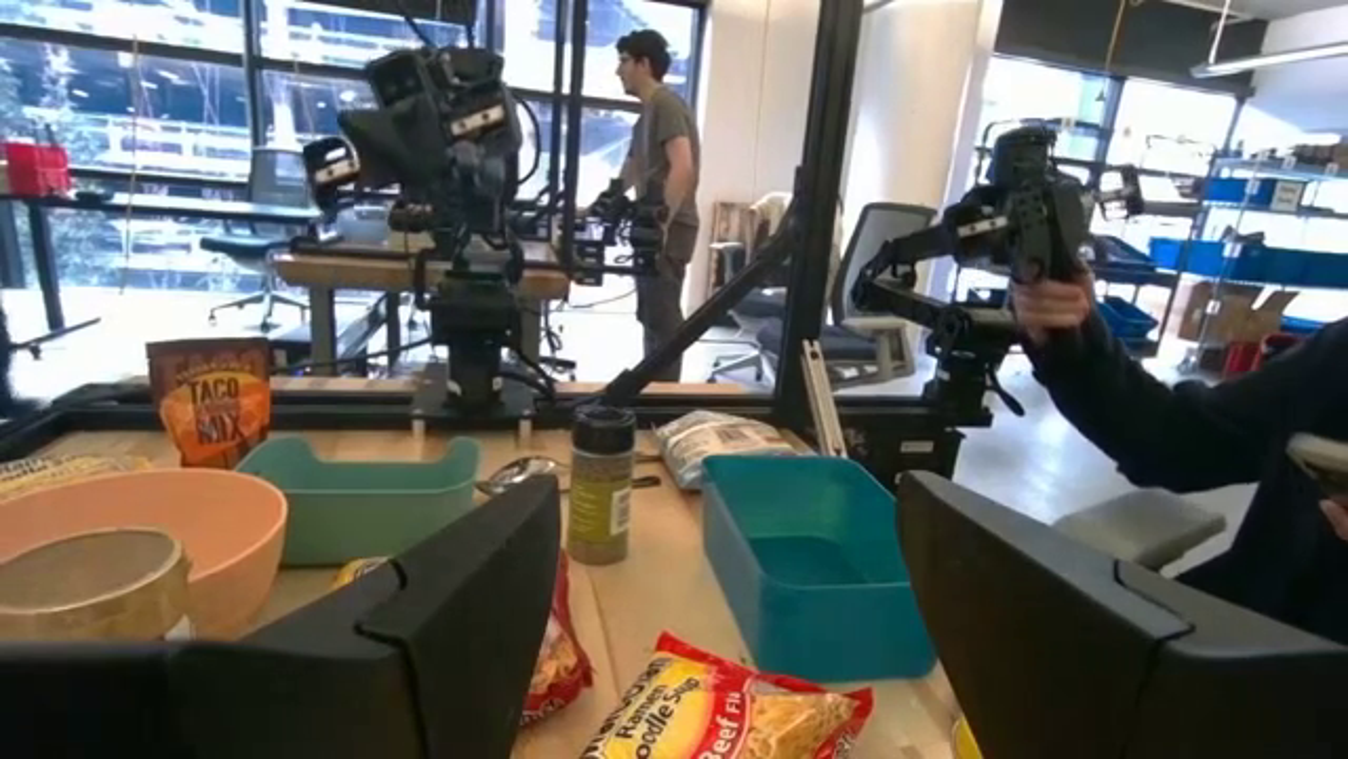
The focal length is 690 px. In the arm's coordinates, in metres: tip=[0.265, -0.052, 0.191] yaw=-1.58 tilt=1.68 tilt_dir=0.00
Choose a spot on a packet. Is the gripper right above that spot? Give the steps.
Packet: pixel (708, 709)
Going straight down, the gripper lands: below the image
Gap right in the image ≈ 0.016 m
Gap up in the image ≈ 0.155 m
Image right, in the arm's axes = (cos(yaw), sin(yaw)) = (cos(-1.58), sin(-1.58)) = (-0.009, -1.000)
Image up, in the arm's axes = (-sin(yaw), cos(yaw)) = (1.000, -0.009)
Move = gap right × image right + gap up × image up = 0.016 × (-0.009, -1.000) + 0.155 × (1.000, -0.009) = (0.155, -0.017) m
Target = tip + move = (0.265, -0.052) + (0.155, -0.017) = (0.420, -0.069) m
Length of the move = √(0.155² + (-0.017)²) = 0.156 m
Lined up (within 0.02 m)? 0.156 ≥ 0.02, so no
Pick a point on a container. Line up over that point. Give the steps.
Container: pixel (797, 513)
Going straight down, the gripper lands: below the image
Gap right in the image ≈ 0.095 m
Gap up in the image ≈ 0.401 m
Image right, in the arm's axes = (cos(yaw), sin(yaw)) = (cos(-1.58), sin(-1.58)) = (-0.009, -1.000)
Image up, in the arm's axes = (-sin(yaw), cos(yaw)) = (1.000, -0.009)
Move = gap right × image right + gap up × image up = 0.095 × (-0.009, -1.000) + 0.401 × (1.000, -0.009) = (0.400, -0.099) m
Target = tip + move = (0.265, -0.052) + (0.400, -0.099) = (0.665, -0.151) m
Length of the move = √(0.400² + (-0.099)²) = 0.412 m
Lined up already (within 0.02 m)? 0.412 ≥ 0.02, so no
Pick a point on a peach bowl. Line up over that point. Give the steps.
Peach bowl: pixel (217, 507)
Going straight down, the gripper lands: below the image
Gap right in the image ≈ -0.273 m
Gap up in the image ≈ 0.268 m
Image right, in the arm's axes = (cos(yaw), sin(yaw)) = (cos(-1.58), sin(-1.58)) = (-0.009, -1.000)
Image up, in the arm's axes = (-sin(yaw), cos(yaw)) = (1.000, -0.009)
Move = gap right × image right + gap up × image up = -0.273 × (-0.009, -1.000) + 0.268 × (1.000, -0.009) = (0.270, 0.271) m
Target = tip + move = (0.265, -0.052) + (0.270, 0.271) = (0.535, 0.219) m
Length of the move = √(0.270² + 0.271²) = 0.383 m
Lined up already (within 0.02 m)? 0.383 ≥ 0.02, so no
